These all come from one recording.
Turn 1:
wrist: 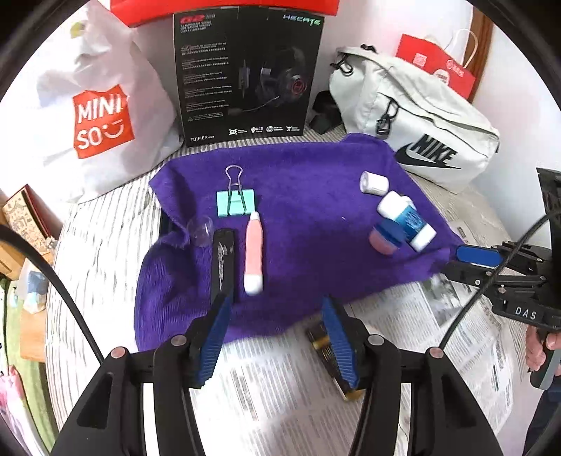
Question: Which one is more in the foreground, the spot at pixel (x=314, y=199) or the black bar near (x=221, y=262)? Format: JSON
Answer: {"estimate": "black bar near (x=221, y=262)"}

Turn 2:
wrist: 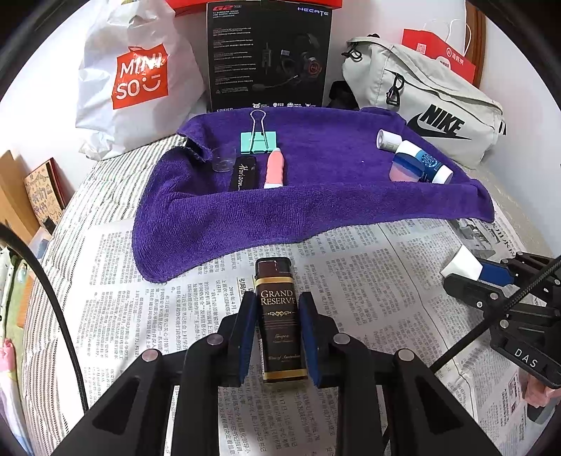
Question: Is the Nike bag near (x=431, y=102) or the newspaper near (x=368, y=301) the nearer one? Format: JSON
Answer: {"estimate": "newspaper"}

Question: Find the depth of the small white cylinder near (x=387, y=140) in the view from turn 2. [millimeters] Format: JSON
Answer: {"estimate_mm": 245}

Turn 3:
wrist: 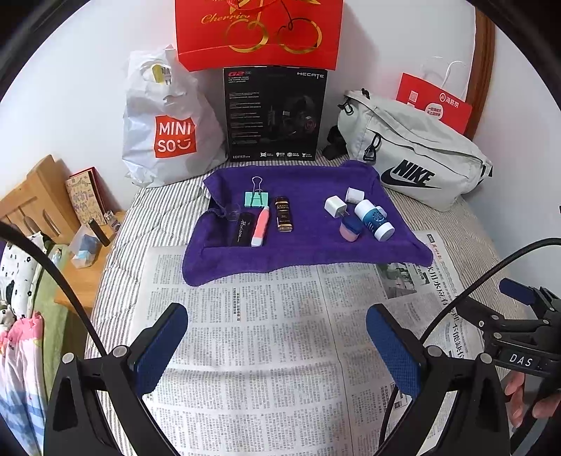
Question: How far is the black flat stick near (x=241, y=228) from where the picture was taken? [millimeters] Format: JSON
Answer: {"estimate_mm": 336}

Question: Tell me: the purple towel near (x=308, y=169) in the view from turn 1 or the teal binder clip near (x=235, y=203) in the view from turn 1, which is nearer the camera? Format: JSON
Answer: {"estimate": "teal binder clip"}

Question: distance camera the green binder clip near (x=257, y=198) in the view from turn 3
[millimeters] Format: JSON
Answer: {"estimate_mm": 379}

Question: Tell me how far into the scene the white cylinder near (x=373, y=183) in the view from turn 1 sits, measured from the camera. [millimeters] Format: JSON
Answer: {"estimate_mm": 258}

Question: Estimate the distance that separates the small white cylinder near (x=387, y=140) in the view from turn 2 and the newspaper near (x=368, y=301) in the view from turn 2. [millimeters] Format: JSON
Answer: {"estimate_mm": 235}

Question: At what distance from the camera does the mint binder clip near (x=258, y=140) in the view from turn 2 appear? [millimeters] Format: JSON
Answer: {"estimate_mm": 230}

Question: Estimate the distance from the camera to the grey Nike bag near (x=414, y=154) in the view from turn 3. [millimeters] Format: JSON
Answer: {"estimate_mm": 363}

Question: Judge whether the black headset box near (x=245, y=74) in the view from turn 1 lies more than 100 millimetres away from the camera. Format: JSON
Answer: {"estimate": true}

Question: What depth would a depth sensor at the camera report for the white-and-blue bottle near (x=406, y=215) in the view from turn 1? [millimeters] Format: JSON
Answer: {"estimate_mm": 219}

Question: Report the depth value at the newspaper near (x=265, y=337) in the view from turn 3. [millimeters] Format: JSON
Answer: {"estimate_mm": 246}

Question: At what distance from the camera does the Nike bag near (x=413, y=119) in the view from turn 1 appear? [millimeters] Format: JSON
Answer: {"estimate_mm": 255}

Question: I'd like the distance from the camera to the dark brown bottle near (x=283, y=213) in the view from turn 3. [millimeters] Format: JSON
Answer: {"estimate_mm": 361}

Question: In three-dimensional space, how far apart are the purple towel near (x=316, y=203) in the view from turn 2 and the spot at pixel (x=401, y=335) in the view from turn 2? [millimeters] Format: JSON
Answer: {"estimate_mm": 106}

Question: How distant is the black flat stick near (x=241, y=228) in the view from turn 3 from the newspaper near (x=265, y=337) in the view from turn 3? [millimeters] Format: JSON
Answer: {"estimate_mm": 170}

